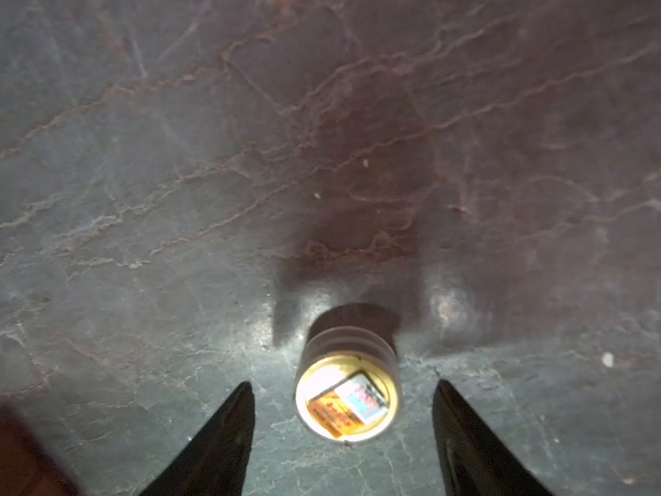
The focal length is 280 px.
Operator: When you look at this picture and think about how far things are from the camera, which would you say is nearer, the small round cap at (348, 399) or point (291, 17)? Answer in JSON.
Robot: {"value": "point (291, 17)"}
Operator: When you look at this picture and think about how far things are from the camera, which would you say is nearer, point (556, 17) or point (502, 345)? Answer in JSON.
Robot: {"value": "point (556, 17)"}
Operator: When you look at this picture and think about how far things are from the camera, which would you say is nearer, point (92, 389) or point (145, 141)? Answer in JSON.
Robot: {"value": "point (145, 141)"}
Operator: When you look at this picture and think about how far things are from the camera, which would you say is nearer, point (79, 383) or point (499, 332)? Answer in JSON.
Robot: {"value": "point (499, 332)"}
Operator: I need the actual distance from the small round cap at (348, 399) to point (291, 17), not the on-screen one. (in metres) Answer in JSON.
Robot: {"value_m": 0.113}
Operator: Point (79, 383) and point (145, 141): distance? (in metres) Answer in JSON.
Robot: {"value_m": 0.107}
